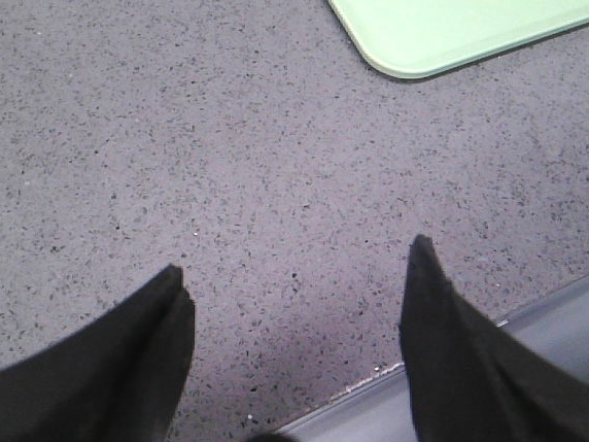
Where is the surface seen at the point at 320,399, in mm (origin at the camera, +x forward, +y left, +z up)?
(245, -13, -84)

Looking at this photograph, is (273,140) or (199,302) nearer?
(199,302)

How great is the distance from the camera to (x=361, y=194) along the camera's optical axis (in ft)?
0.959

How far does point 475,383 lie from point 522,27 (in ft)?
1.116

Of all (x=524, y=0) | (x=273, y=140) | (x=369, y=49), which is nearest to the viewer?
(x=273, y=140)

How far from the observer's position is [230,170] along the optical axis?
29.8cm

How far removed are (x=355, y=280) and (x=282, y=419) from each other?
0.251ft

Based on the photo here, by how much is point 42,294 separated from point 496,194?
0.831 ft

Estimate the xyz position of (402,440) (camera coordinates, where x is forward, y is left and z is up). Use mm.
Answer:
(236, -49, -99)

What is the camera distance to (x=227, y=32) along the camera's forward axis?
344 mm

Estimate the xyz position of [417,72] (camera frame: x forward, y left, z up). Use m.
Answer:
(0.322, -0.080, 0.096)

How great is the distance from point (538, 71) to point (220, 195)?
8.99 inches

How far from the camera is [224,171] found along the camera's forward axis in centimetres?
29.8

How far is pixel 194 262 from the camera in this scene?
0.896 ft

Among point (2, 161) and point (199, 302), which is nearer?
point (199, 302)

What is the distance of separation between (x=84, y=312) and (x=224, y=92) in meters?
0.154

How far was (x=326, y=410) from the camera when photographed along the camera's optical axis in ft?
0.792

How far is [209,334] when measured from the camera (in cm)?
25.7

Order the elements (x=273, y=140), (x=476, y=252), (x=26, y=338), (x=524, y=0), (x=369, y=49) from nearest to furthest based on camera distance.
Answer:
(x=26, y=338)
(x=476, y=252)
(x=273, y=140)
(x=369, y=49)
(x=524, y=0)

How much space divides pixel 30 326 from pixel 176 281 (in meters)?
0.188

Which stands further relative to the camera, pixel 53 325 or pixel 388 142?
pixel 388 142

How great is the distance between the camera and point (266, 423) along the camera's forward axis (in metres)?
0.240

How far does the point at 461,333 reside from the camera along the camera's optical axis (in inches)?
3.51
